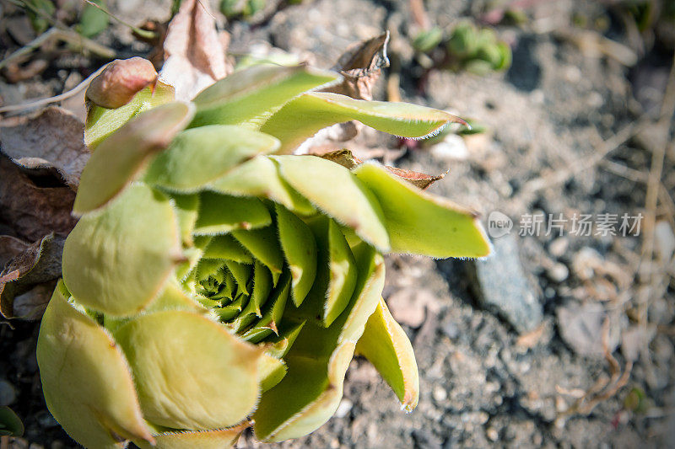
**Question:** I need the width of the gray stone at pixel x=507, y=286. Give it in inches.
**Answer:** 0.5 in or so.

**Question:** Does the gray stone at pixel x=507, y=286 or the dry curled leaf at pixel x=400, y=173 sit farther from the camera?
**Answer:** The gray stone lies farther out.

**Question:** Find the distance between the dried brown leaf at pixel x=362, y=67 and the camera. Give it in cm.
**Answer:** I'd say 14.6 cm.

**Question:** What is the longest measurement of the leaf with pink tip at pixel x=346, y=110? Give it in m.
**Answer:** I make the leaf with pink tip at pixel x=346, y=110 about 0.033 m.

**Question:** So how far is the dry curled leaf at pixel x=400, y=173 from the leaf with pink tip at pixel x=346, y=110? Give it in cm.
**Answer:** approx 1.5 cm

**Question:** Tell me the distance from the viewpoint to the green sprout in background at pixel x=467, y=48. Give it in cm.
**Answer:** 18.2 cm.

